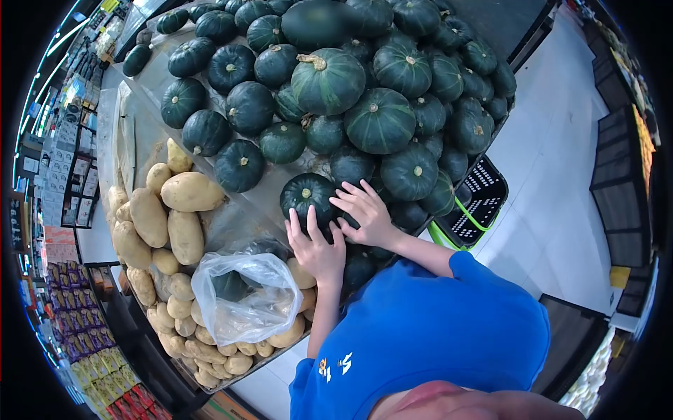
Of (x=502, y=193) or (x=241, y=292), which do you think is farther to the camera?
(x=502, y=193)

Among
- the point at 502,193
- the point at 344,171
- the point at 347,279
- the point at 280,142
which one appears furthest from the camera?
the point at 502,193

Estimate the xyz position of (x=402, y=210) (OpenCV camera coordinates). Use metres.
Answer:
(0.135, 0.018, 0.441)

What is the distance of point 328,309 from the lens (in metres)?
0.368

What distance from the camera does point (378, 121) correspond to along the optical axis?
0.930ft

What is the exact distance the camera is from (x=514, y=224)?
53.35 inches

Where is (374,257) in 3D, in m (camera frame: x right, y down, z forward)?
(0.076, 0.120, 0.445)

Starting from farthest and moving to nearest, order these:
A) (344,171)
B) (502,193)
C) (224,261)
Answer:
(502,193)
(344,171)
(224,261)

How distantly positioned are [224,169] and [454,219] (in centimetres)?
132.5

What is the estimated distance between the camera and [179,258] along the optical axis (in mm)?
348

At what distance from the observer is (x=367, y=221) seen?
1.163ft

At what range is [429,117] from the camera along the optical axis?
1.102 feet

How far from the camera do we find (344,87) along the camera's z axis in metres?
0.253

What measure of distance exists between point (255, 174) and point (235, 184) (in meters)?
0.042

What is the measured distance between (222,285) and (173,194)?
0.197 metres

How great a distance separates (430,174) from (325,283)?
0.867 feet

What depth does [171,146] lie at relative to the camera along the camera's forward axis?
33.3cm

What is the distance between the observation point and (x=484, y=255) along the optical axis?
1304 millimetres

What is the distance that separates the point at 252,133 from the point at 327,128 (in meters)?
0.131

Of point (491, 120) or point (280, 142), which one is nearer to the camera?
point (280, 142)

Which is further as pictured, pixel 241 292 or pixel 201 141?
pixel 241 292

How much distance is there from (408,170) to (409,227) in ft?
0.566

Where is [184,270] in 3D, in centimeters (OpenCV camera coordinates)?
(-38.5, 17.3, 41.5)
